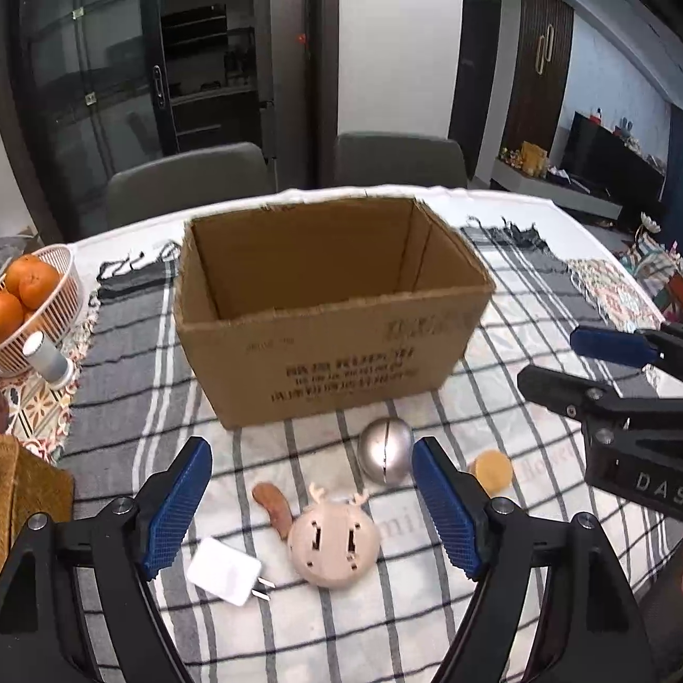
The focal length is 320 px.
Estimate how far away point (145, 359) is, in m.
0.357
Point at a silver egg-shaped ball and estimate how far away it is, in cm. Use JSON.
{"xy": [385, 451], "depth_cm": 26.2}
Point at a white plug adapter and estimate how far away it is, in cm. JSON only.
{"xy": [225, 571], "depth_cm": 20.5}
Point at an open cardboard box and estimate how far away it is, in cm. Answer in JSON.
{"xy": [331, 310], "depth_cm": 19.4}
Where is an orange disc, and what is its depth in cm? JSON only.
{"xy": [492, 469], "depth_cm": 23.6}
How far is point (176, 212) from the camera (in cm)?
59.8
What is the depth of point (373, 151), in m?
0.642
